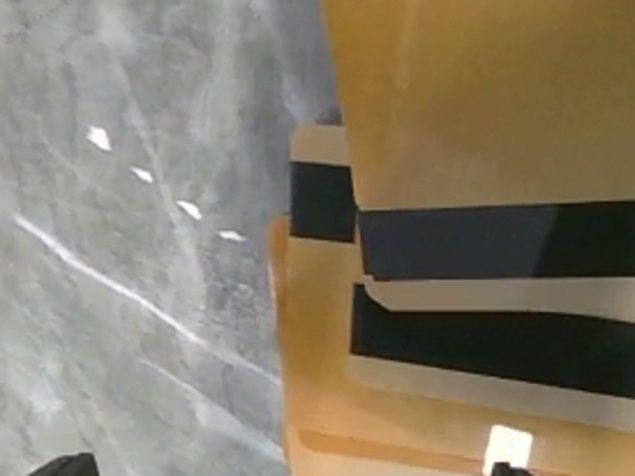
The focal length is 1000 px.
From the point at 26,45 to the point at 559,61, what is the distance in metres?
0.097

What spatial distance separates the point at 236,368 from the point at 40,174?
0.051 meters

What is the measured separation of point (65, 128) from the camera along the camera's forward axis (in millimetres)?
185

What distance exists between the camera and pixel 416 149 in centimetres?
14.5

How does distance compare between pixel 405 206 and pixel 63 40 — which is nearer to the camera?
pixel 405 206

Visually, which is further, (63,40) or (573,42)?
(63,40)

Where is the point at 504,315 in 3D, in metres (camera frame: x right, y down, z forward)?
(0.030, 0.013, 0.159)

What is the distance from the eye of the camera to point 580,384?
0.158 meters

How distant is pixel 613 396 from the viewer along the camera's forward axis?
0.516 feet

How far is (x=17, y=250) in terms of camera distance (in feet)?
0.638

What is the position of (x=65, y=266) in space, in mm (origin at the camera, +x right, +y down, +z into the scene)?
(-48, 6, 192)

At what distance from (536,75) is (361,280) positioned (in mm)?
47

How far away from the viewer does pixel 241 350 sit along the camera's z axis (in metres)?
0.184

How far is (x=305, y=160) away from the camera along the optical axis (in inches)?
6.52

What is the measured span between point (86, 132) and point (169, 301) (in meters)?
0.034

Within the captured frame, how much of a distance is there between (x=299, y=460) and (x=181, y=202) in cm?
5.1

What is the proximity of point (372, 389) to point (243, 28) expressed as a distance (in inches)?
2.51

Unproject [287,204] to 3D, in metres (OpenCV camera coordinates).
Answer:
(-0.005, -0.005, 0.175)

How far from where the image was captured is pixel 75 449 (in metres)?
0.202

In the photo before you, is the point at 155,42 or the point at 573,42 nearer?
the point at 573,42

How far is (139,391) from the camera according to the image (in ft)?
0.636
